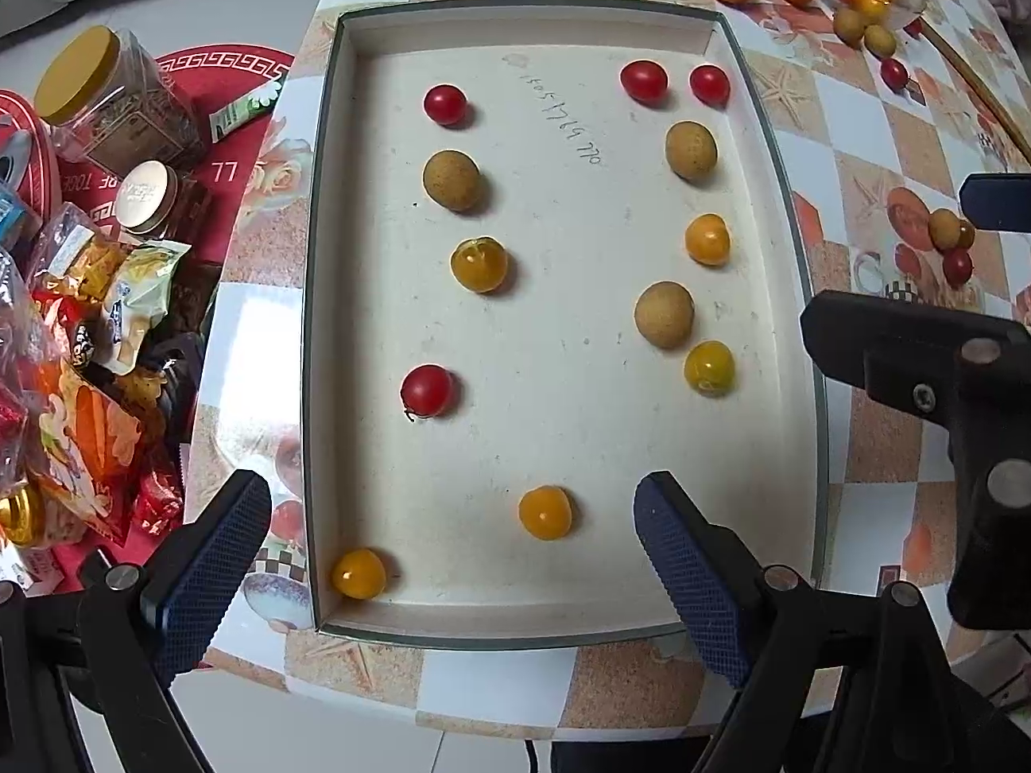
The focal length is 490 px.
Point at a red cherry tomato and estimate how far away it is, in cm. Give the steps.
Position in the image: (427, 393)
Edges: (400, 392), (453, 389)
Apparent span = √((453 - 400)² + (392 - 389)²) = 53 px
Real span ≈ 2.1 cm
Distance from the camera = focal length × real span / apparent span = 490 × 2.1 / 53 = 19.4 cm
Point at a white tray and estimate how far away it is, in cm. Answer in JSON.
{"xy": [567, 400], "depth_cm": 19.8}
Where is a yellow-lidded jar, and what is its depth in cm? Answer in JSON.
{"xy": [104, 95], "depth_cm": 31.9}
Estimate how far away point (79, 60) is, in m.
0.30
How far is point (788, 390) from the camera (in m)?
0.18
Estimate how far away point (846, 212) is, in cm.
20.2
